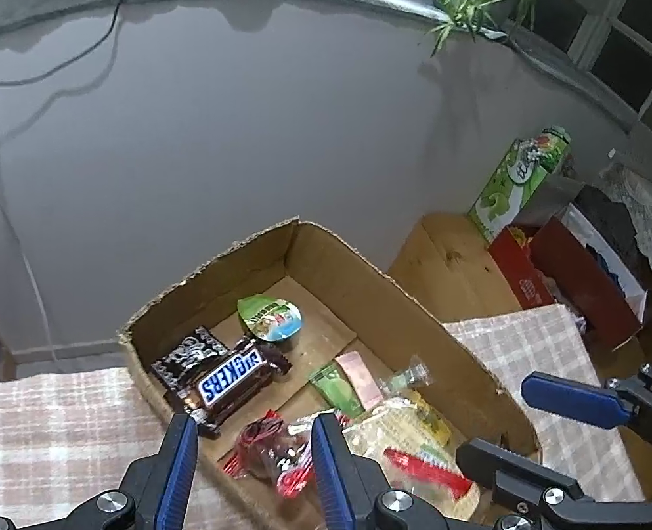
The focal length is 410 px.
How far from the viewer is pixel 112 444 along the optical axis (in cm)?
21.0

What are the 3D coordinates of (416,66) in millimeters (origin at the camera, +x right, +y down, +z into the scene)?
(157, -324, 592)

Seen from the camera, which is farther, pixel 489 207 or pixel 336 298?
pixel 489 207

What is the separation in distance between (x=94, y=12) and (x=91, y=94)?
0.121 metres

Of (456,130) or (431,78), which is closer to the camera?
(431,78)

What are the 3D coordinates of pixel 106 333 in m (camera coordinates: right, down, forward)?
(-0.514, 0.152, 0.839)

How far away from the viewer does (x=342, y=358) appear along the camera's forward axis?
0.299 m

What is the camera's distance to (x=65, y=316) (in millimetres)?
740

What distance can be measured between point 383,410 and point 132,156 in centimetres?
51.0

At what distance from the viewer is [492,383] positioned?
0.867 feet

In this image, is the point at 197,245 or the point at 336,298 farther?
the point at 197,245

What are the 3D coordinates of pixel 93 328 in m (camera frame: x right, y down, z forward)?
(-0.529, 0.135, 0.806)

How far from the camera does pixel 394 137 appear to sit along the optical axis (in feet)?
2.308

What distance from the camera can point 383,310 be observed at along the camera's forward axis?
0.979ft

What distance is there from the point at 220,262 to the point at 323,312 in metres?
0.102

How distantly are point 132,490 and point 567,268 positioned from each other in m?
0.878

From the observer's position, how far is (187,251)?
0.742 m

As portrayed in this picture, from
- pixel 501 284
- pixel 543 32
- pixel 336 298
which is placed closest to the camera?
pixel 336 298

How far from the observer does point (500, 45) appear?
0.595 meters

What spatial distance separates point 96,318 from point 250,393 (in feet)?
2.306

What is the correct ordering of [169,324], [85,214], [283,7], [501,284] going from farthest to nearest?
[501,284]
[85,214]
[283,7]
[169,324]

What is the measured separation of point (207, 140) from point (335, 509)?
0.584 m

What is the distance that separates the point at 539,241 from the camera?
779 mm
